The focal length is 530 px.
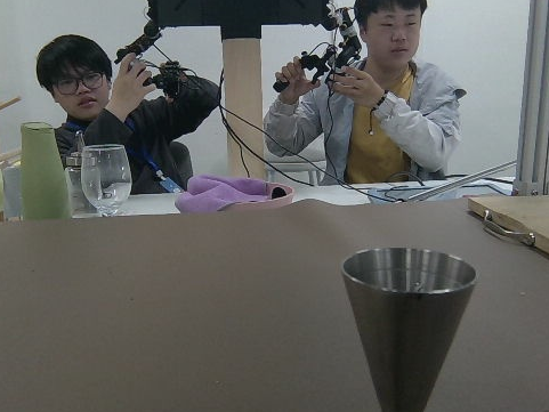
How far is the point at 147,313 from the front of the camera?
435 millimetres

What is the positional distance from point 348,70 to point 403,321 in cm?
126.0

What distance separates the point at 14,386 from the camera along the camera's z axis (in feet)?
1.09

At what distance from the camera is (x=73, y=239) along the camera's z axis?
653mm

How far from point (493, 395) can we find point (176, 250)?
0.38 metres

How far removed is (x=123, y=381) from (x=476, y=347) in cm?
23.9

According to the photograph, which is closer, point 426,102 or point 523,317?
point 523,317

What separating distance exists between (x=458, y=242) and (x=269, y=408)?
37.4 centimetres

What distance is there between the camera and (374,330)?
18.1 centimetres

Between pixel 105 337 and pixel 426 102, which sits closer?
pixel 105 337

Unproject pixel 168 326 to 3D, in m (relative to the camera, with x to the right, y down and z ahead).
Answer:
(-0.083, 0.094, 0.410)

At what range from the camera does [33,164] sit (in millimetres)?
782

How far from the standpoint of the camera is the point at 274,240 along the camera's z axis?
63.0cm

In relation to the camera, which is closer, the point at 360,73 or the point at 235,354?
the point at 235,354

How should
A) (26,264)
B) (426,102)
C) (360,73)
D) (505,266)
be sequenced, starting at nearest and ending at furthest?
(505,266) → (26,264) → (360,73) → (426,102)

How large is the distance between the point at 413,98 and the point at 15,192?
3.698ft

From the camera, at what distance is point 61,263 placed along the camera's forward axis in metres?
0.57

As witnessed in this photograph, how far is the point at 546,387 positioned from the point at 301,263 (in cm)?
26.8

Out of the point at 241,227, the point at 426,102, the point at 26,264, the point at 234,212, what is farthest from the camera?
the point at 426,102

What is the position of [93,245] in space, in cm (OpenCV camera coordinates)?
(-21.5, 4.7, 62.5)

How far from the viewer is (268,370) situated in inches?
13.60

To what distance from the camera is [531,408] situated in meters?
0.30

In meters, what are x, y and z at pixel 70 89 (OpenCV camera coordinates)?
(-0.557, -0.318, 1.439)
